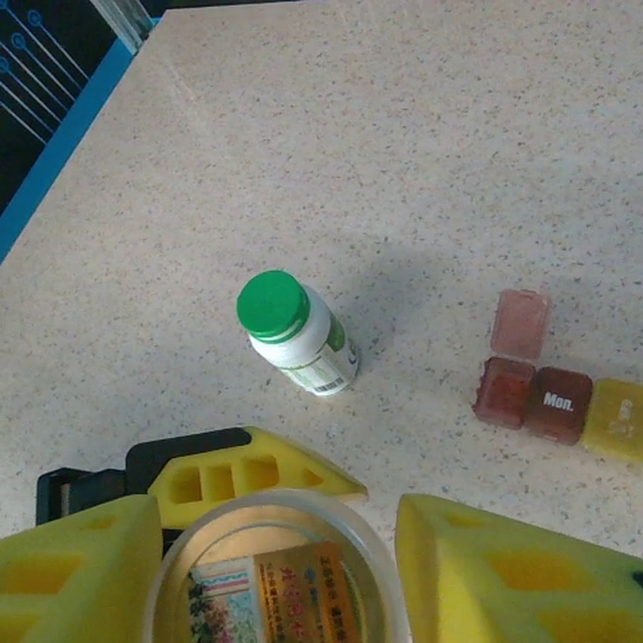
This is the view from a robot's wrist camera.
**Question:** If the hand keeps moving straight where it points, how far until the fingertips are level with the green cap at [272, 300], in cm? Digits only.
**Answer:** 20.0

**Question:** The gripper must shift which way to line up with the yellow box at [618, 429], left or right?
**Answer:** right

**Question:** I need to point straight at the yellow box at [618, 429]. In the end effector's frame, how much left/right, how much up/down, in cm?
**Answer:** right: 17.9, down: 9.5

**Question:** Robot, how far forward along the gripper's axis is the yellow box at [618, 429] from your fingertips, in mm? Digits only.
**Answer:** 151

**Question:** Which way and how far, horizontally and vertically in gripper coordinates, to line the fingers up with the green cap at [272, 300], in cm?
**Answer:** left: 0.1, down: 4.4

